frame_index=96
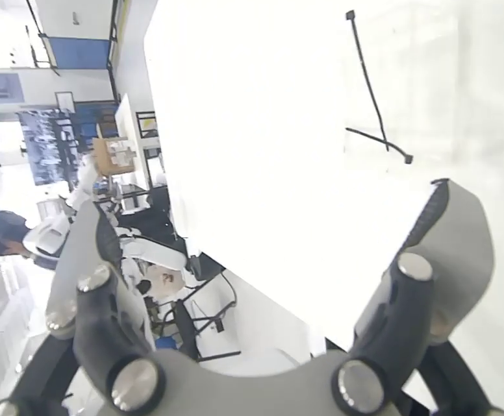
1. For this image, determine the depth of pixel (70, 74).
around 452.9 centimetres
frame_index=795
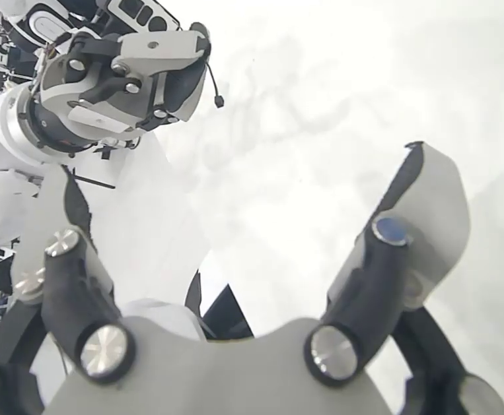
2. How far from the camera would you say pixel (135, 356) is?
around 6.4 centimetres
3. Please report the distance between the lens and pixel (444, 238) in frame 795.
around 8.4 centimetres
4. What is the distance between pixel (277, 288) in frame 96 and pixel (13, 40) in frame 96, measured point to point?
around 546.4 centimetres
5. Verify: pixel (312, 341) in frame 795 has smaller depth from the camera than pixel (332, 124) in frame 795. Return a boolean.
true
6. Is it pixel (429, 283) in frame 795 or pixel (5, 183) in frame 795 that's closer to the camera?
pixel (429, 283) in frame 795
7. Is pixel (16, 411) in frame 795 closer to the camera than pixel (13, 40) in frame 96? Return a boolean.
true
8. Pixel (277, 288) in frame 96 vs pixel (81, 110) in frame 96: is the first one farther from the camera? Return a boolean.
false
